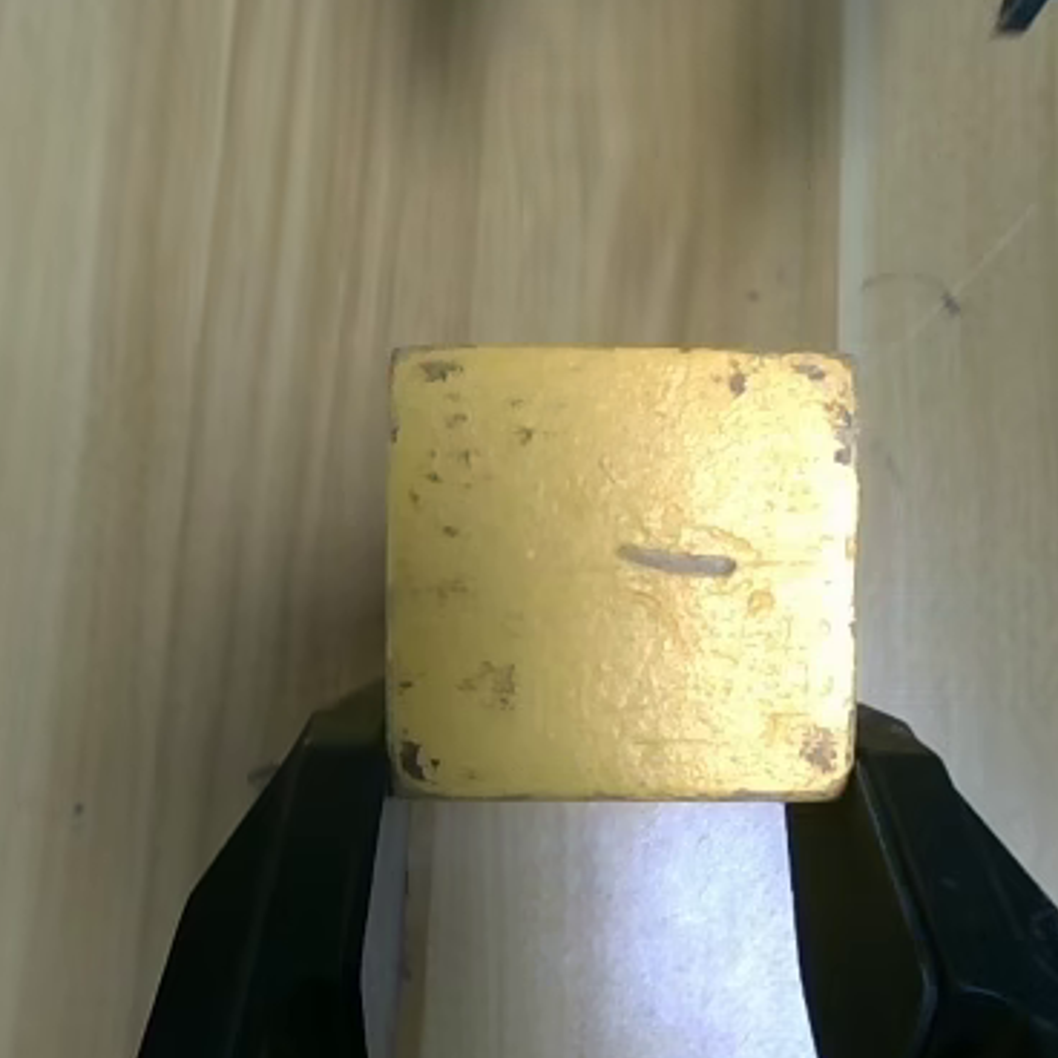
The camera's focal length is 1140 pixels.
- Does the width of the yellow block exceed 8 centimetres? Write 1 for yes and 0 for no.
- 0
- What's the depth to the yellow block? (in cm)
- 9.9 centimetres
